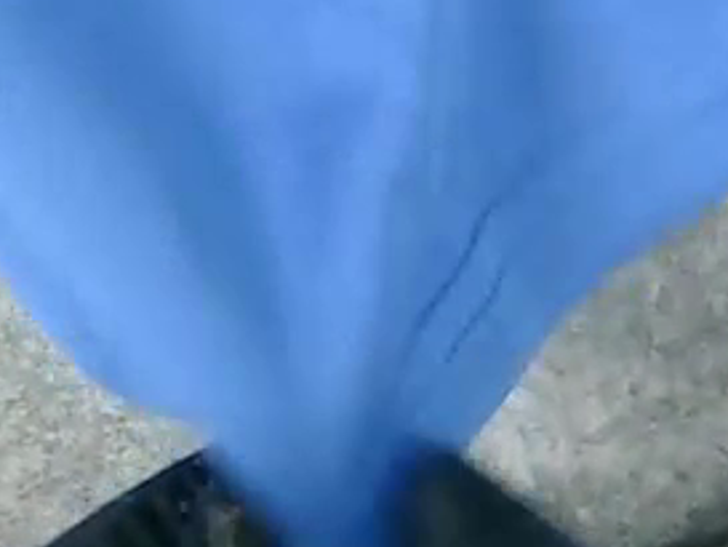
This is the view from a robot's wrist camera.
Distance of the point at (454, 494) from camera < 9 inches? yes
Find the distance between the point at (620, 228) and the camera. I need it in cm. Roughly 18 centimetres from the viewpoint.
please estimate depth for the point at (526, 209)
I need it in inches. Its depth is about 7 inches.
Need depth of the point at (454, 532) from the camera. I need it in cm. 12 centimetres from the camera.
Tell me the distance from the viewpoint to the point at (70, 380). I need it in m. I'd say 0.20 metres.
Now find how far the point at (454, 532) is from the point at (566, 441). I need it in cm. 10 centimetres or so.
